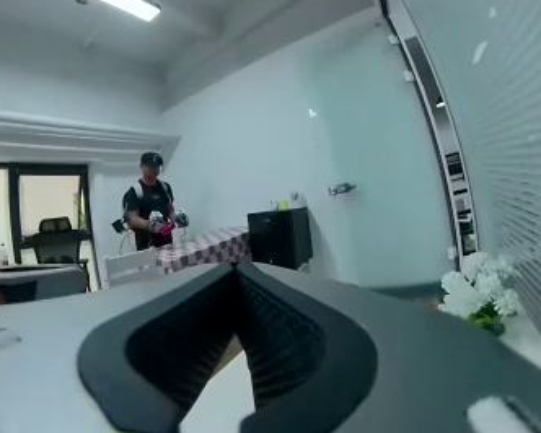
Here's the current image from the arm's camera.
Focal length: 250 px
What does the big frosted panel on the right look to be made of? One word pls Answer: Glass
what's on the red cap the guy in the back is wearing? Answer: His cap is black, not red.
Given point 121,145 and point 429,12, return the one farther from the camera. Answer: point 121,145
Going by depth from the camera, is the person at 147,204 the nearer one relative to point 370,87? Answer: Nope.
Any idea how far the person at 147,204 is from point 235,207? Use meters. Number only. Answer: 0.98
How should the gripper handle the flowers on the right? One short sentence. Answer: Grip them gently low down by the stems so the petals don't get crushed.
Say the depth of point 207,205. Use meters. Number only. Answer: 2.98
